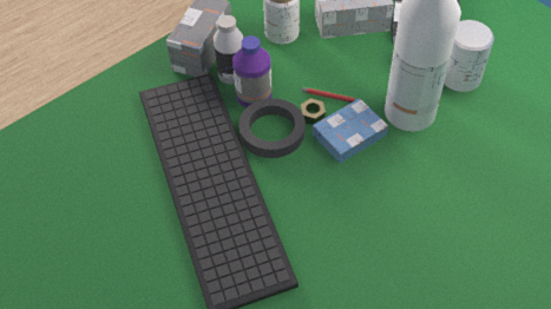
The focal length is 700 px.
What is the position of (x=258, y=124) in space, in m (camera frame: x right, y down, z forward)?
(-0.028, -0.051, 1.182)

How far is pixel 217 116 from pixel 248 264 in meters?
0.284

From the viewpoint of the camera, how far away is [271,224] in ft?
3.442

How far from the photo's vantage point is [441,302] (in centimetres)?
98.3

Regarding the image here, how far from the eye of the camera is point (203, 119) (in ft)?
3.839

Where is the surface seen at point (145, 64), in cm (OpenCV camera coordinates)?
(-23.4, -16.3, 127.0)

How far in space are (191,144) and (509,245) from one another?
20.42 inches

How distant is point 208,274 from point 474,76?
0.561 m

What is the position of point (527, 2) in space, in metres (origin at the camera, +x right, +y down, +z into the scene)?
(0.502, -0.302, 1.352)

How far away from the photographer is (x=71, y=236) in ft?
3.485

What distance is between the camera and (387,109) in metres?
1.170

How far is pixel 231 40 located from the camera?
1.161 m

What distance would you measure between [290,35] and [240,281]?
492 millimetres

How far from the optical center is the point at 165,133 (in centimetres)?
115.2

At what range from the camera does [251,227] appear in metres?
1.044

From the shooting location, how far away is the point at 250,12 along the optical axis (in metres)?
1.348
